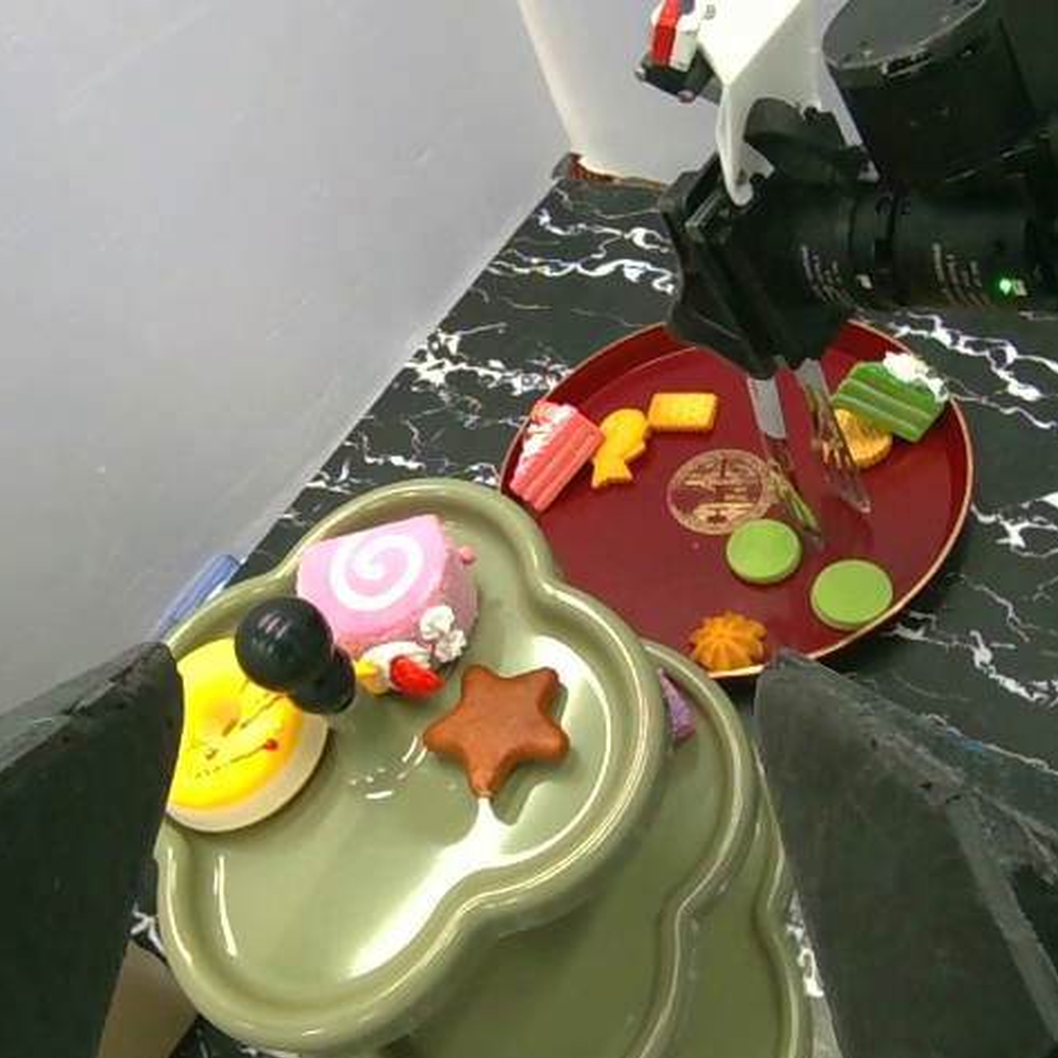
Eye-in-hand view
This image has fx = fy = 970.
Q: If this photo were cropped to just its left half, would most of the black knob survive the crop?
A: Yes
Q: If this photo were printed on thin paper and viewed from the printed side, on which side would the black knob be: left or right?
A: Left
